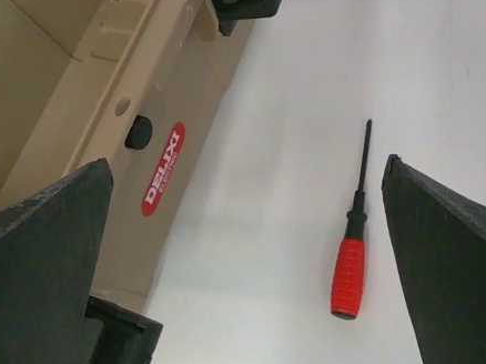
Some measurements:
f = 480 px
Q: Advance the TCP 6 inches along its approach direction: would it remain short of the red oval sticker? (Y/N)
A: N
Q: If the gripper moves 18 inches in the direction it points, is it still short of the bin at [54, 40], or not? (Y/N)
A: N
Q: Lateral offset, tool tip to the red oval sticker? [inches]
A: left: 2.6
